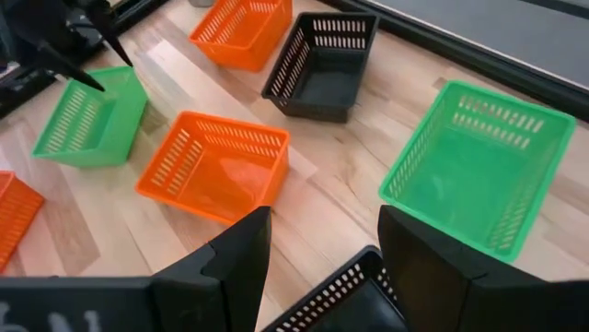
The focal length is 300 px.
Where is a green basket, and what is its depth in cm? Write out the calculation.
Position in the image: (91, 123)
Opposite edges: (58, 102), (136, 131)
Size in the image = sqrt((136 - 58)^2 + (131 - 102)^2) = 83 px
True size: about 13.0 cm
Depth = focal length * true size / size in the image = 300 * 13.0 / 83 = 47.0 cm
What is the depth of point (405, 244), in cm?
8.3
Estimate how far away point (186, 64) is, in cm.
51.7
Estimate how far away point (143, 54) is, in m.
0.563
